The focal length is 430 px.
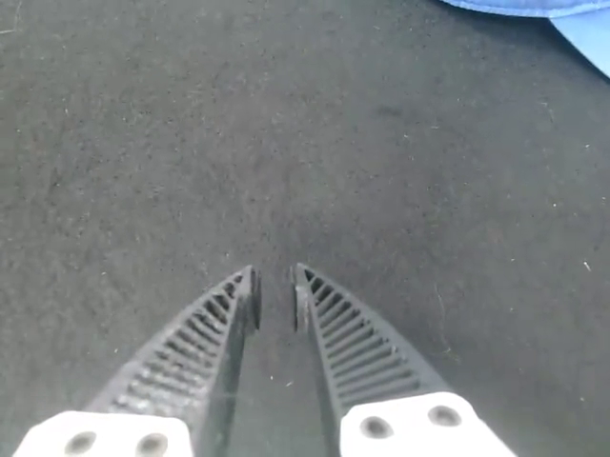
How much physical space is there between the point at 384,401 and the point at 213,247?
10.0 centimetres

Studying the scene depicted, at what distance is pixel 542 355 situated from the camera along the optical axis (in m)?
0.158

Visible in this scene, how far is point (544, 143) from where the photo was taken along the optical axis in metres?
0.186

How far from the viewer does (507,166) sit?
0.182m

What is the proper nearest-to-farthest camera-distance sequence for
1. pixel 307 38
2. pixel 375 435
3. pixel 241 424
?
pixel 375 435 < pixel 241 424 < pixel 307 38

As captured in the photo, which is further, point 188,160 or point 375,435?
point 188,160

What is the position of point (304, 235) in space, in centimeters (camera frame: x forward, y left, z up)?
(17.0, -0.2, -0.5)

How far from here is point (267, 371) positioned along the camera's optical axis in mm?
154

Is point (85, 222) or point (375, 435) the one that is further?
point (85, 222)

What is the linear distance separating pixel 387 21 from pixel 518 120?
7.6cm

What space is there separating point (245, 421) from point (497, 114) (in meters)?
0.162

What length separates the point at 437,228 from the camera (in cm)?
17.3

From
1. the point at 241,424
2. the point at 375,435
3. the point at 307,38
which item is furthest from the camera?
the point at 307,38

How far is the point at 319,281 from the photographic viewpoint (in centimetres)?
12.4

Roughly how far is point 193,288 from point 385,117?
108 millimetres

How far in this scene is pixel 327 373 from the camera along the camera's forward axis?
0.305ft

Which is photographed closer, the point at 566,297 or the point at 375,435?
the point at 375,435

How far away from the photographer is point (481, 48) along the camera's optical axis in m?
0.201

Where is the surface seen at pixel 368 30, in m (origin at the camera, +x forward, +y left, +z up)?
(0.204, -0.033, 0.091)

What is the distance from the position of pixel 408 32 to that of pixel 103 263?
6.61 inches

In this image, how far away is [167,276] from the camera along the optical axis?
0.536 feet

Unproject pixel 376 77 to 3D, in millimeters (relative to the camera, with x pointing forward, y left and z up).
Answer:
(195, -35, 66)
